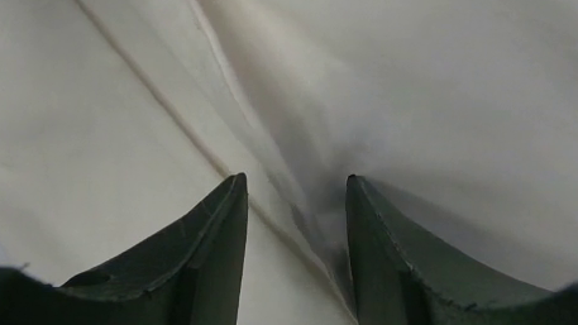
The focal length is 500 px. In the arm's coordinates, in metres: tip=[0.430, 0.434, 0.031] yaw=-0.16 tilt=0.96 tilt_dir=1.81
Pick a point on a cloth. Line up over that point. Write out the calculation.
Cloth: at (299, 3)
Going straight down, the gripper lands at: (312, 183)
Error right in the picture ≈ -0.004 m
Error up in the picture ≈ 0.057 m
Picture right, in the arm's axes = (cos(yaw), sin(yaw)) = (cos(-0.16), sin(-0.16)) = (0.987, -0.159)
Picture up, in the arm's axes = (-sin(yaw), cos(yaw)) = (0.159, 0.987)
Move = error right * picture right + error up * picture up = -0.004 * (0.987, -0.159) + 0.057 * (0.159, 0.987) = (0.005, 0.057) m
Target = tip + move = (0.430, 0.434) + (0.005, 0.057) = (0.435, 0.491) m
Distance to move = sqrt(0.005^2 + 0.057^2) = 0.057 m
Lined up before moving (within 0.02 m)? 0.057 >= 0.02, so no
